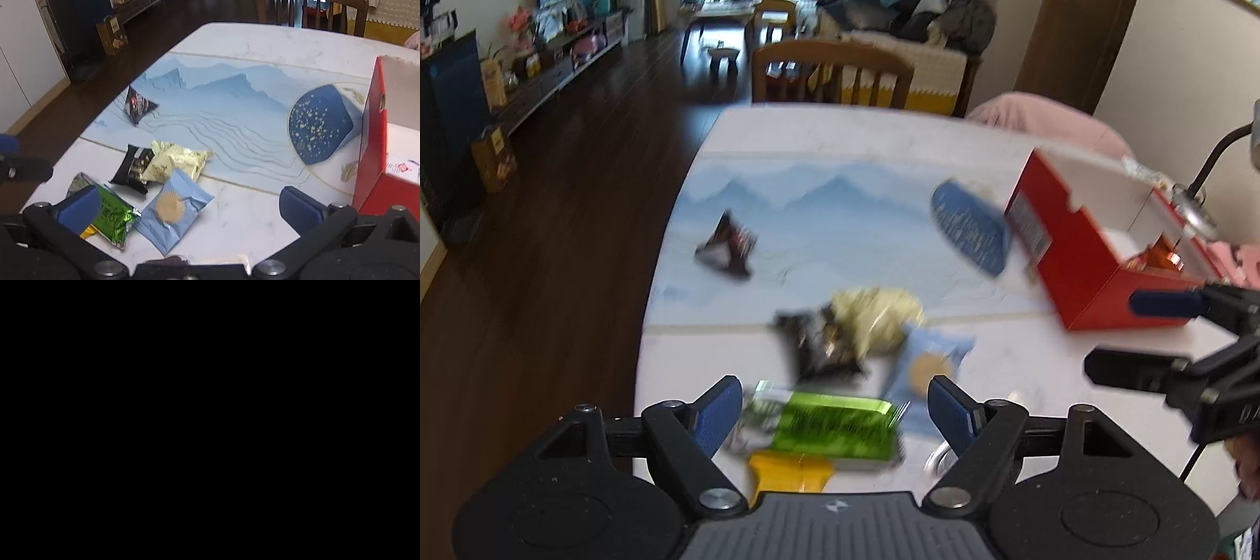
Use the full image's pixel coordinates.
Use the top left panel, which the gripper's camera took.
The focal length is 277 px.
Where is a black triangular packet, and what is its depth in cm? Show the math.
Location: (138, 105)
Endpoints: (128, 117), (143, 96)
Span in the image = sqrt((143 - 128)^2 + (117 - 96)^2) = 26 px
True span ≈ 4.1 cm
Distance from the camera = focal length * true span / span in the image = 277 * 4.1 / 26 = 43.7 cm
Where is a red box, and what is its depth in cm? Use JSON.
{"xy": [419, 205], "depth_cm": 17.2}
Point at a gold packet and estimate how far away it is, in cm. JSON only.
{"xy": [177, 161], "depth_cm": 31.8}
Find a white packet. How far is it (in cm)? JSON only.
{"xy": [404, 168], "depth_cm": 26.6}
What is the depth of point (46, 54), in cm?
184.7
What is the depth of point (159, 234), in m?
0.28
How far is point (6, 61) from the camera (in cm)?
155.0
